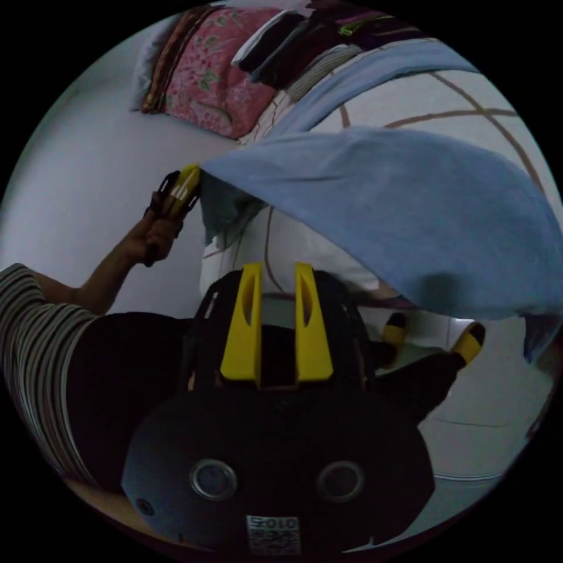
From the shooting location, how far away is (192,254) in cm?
92.0

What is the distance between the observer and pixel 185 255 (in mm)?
897
